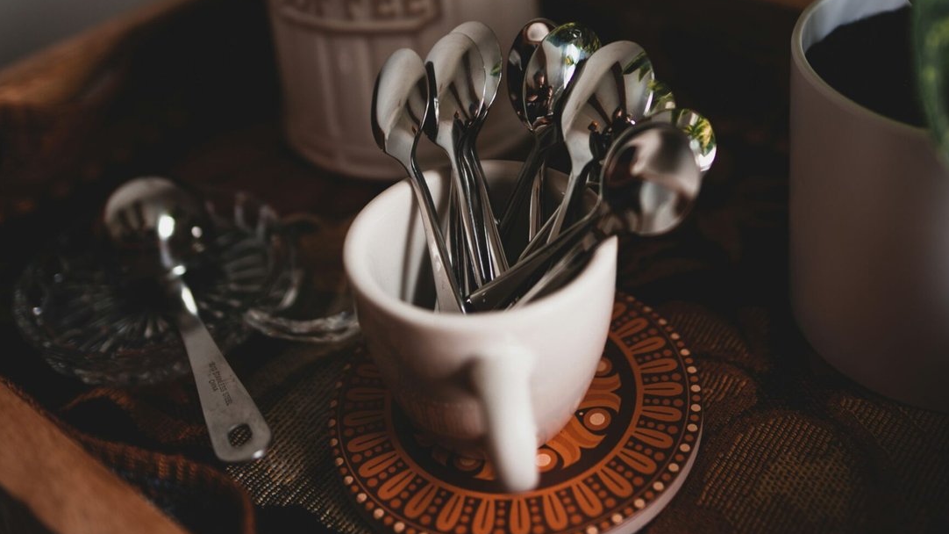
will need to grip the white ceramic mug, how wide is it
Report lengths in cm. 8.1 cm
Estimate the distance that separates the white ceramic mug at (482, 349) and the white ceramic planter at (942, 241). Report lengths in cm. 13.9 cm
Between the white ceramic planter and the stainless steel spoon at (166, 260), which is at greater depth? the stainless steel spoon
